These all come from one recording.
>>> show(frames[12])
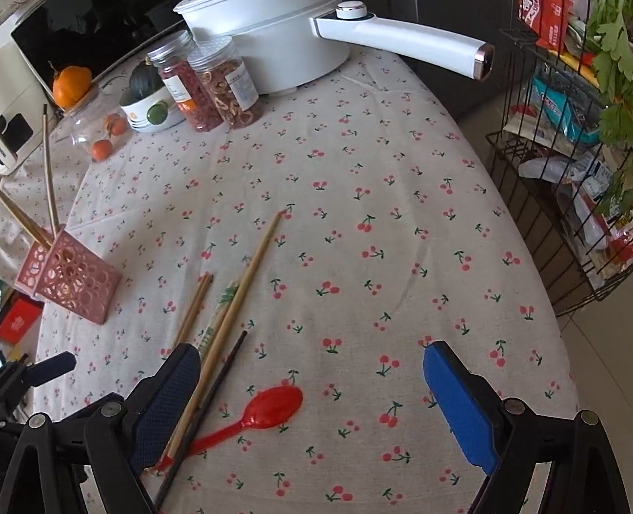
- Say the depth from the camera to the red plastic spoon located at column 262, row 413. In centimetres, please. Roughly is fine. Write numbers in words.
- nineteen centimetres
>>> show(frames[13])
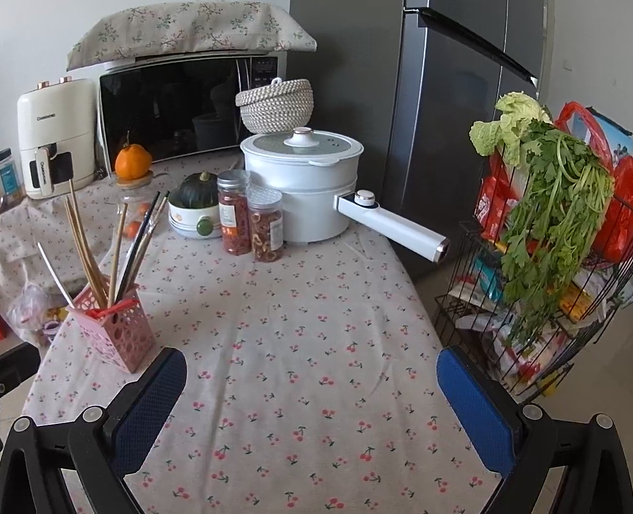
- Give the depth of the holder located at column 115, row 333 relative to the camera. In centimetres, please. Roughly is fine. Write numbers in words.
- twenty-nine centimetres
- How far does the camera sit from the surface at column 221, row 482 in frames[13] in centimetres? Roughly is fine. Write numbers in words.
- twenty-two centimetres
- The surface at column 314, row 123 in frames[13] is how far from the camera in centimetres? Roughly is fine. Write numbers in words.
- ninety centimetres
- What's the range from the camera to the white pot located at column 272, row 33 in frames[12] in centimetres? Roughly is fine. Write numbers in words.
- twenty-eight centimetres
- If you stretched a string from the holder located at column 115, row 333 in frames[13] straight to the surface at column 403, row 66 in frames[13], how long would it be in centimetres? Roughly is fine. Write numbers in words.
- seventy-three centimetres
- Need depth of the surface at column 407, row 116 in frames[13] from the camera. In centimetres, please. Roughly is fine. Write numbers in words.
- sixty-one centimetres
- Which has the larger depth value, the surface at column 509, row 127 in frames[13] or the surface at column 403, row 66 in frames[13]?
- the surface at column 403, row 66 in frames[13]
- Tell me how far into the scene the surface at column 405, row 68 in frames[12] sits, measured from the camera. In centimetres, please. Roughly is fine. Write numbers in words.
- thirty-six centimetres
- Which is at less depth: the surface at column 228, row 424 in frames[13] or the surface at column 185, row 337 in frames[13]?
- the surface at column 228, row 424 in frames[13]
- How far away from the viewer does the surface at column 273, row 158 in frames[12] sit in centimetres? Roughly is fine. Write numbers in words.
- thirty-two centimetres
